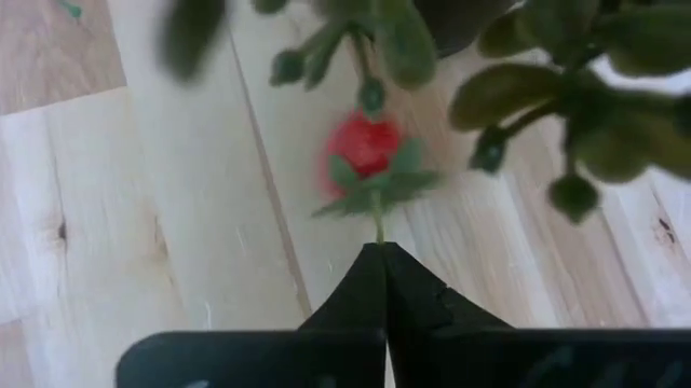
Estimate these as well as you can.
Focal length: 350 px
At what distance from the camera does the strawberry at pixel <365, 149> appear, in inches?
approx. 5.3 in
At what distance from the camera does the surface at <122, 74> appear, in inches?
approx. 5.3 in
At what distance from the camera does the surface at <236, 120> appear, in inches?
approx. 5.3 in
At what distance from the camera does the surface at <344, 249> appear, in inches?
approx. 5.2 in
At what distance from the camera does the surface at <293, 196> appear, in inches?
approx. 5.2 in
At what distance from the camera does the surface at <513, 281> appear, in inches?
approx. 5.3 in
